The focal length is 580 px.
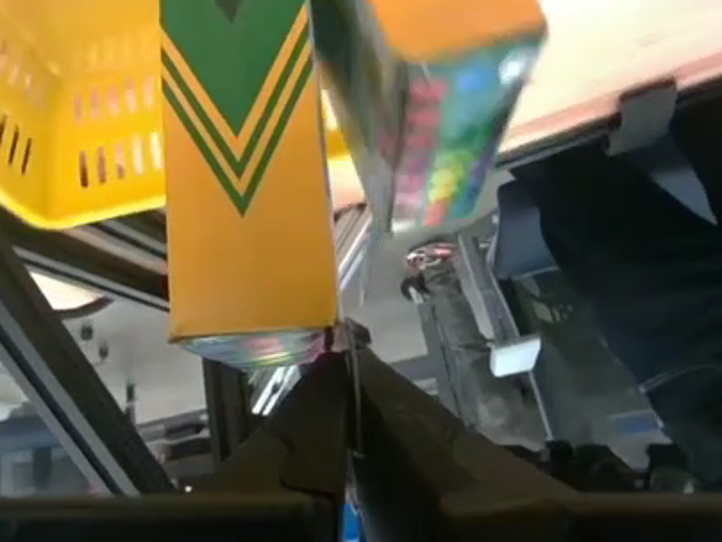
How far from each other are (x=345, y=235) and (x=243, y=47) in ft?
0.879

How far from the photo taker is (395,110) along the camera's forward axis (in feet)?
0.329

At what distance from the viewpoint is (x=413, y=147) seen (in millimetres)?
111

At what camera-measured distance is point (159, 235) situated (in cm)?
31.3

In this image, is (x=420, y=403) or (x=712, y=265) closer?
(x=420, y=403)

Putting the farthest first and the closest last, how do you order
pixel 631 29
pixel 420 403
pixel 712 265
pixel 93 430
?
pixel 712 265
pixel 631 29
pixel 93 430
pixel 420 403

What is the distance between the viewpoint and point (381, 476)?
80mm

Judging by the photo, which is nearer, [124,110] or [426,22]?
[426,22]

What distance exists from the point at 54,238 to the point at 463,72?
10.72 inches

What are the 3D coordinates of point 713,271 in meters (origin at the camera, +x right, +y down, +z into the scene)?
(0.385, 0.000, 0.679)

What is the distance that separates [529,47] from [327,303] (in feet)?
0.162

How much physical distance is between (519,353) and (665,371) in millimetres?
632

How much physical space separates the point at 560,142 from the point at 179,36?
0.287 m

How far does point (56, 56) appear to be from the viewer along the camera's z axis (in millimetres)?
197

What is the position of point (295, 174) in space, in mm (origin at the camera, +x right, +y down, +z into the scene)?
(-11, -16, 93)

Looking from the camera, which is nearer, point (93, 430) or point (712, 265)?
point (93, 430)

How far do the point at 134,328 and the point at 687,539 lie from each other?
322.7 cm

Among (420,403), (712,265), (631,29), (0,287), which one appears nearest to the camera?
(420,403)

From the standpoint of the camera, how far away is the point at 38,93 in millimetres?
197

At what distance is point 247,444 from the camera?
0.224 ft

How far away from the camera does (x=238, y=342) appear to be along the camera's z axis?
0.094m

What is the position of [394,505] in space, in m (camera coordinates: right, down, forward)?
(0.004, 0.030, 0.075)

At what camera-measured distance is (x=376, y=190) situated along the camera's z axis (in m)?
0.139
